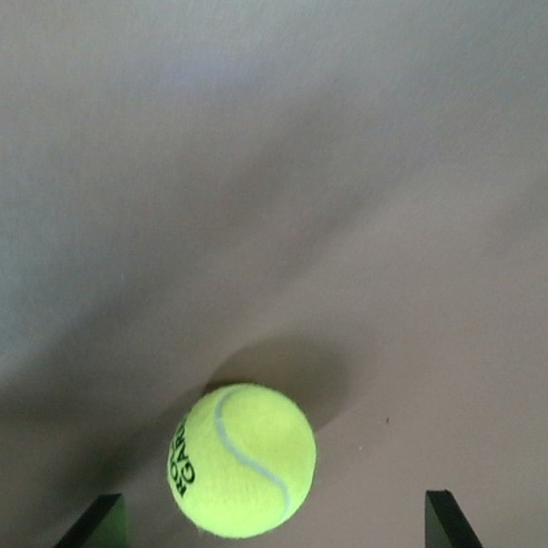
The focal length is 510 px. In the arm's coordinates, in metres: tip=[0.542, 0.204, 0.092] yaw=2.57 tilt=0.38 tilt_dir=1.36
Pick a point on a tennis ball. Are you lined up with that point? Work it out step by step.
Tennis ball: pixel (241, 462)
Spot straight below the gripper: (257, 349)
Error right in the image ≈ -0.011 m
Error up in the image ≈ -0.018 m
Image right, in the arm's axes = (cos(yaw), sin(yaw)) = (cos(2.57), sin(2.57)) = (-0.841, 0.541)
Image up, in the arm's axes = (-sin(yaw), cos(yaw)) = (-0.541, -0.841)
Move = error right × image right + error up × image up = -0.011 × (-0.841, 0.541) + (-0.018) × (-0.541, -0.841) = (0.019, 0.009) m
New position = tip + move = (0.542, 0.204) + (0.019, 0.009) = (0.561, 0.213) m
Length of the move = √(0.019² + 0.009²) = 0.021 m
Lined up (within 0.02 m)? 0.021 ≥ 0.02, so no
